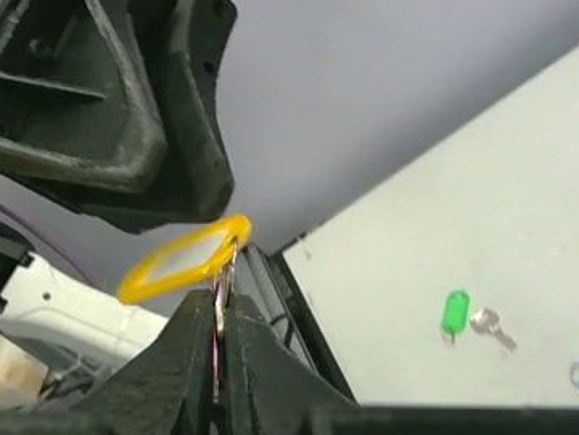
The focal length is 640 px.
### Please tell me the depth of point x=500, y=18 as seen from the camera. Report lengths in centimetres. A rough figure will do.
Along the camera's viewing axis, point x=500, y=18 is 77 centimeters out.

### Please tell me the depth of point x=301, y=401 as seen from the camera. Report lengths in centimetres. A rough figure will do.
Along the camera's viewing axis, point x=301, y=401 is 8 centimeters out.

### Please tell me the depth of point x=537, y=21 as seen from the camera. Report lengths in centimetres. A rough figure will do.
Along the camera's viewing axis, point x=537, y=21 is 79 centimeters out.

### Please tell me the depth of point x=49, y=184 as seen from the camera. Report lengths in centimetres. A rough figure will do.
Along the camera's viewing axis, point x=49, y=184 is 21 centimeters out.

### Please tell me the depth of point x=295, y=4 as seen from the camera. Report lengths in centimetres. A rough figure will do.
Along the camera's viewing axis, point x=295, y=4 is 69 centimeters out.

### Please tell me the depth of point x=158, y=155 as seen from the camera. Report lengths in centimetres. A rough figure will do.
Along the camera's viewing axis, point x=158, y=155 is 15 centimeters out.

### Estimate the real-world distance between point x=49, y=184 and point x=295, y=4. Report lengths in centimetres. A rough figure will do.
A straight line from point x=49, y=184 to point x=295, y=4 would be 53 centimeters long.

